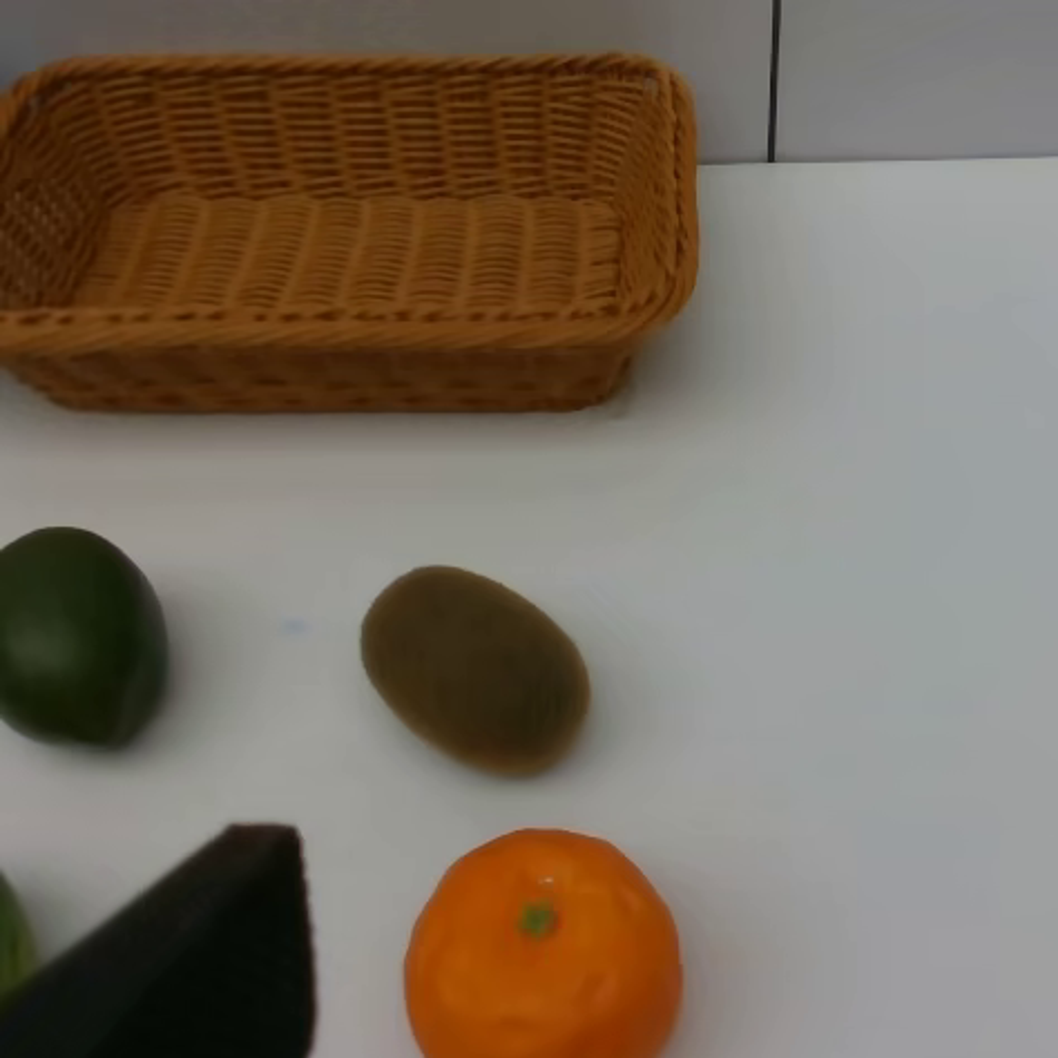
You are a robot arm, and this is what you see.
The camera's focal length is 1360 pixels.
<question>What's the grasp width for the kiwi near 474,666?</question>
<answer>5.5 cm</answer>
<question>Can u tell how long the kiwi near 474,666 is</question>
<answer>8.1 cm</answer>
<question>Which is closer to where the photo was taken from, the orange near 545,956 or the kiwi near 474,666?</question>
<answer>the orange</answer>
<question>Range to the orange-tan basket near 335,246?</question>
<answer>61.7 cm</answer>
